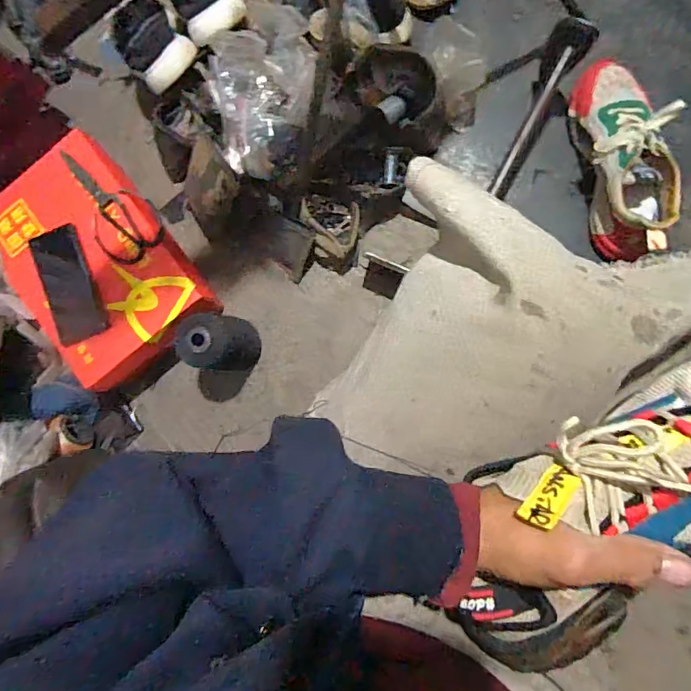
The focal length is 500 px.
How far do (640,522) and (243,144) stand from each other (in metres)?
0.634

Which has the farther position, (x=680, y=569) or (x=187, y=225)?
(x=187, y=225)

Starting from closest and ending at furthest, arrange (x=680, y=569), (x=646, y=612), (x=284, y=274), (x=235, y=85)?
1. (x=680, y=569)
2. (x=646, y=612)
3. (x=235, y=85)
4. (x=284, y=274)

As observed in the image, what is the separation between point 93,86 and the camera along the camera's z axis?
0.815m

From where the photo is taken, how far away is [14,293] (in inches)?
27.60

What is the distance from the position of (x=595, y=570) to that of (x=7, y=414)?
2.400 ft

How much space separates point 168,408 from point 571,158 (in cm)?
73.7

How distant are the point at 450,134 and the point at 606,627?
67.2 centimetres

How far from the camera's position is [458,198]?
38.8cm

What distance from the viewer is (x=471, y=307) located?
356 mm

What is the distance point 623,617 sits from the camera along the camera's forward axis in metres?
0.333

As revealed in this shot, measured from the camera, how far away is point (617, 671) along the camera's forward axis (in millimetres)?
341

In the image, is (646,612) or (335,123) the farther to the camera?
(335,123)

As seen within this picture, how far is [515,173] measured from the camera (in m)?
0.785

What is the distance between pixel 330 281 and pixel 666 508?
579 millimetres

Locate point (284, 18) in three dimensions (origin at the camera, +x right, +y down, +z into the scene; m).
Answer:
(-0.086, -0.463, 0.705)

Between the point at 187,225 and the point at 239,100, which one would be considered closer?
the point at 239,100

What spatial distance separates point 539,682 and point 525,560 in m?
0.152

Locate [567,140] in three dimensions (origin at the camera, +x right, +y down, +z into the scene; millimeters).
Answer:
(335, -309, 759)

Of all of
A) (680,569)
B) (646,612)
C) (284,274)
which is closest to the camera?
(680,569)

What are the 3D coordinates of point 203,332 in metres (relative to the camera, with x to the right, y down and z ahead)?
(-0.182, -0.017, 0.630)

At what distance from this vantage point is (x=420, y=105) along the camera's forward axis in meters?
0.700

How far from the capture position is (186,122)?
0.731 meters
